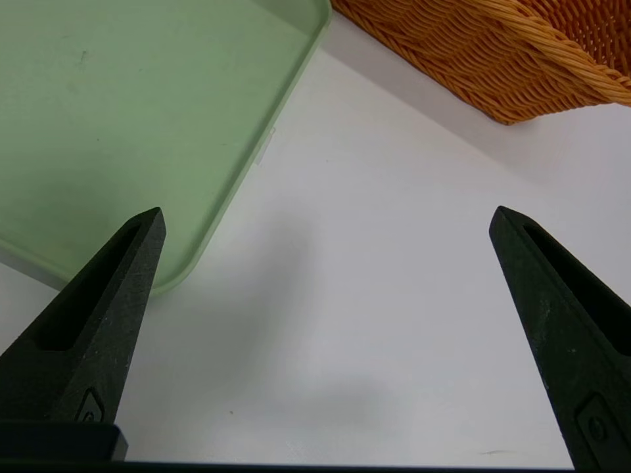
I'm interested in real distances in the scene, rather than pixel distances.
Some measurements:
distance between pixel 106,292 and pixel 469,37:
11.6 inches
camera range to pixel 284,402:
8.1 inches
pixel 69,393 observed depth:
2.5 inches
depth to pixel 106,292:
3.3 inches
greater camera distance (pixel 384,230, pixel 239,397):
pixel 384,230
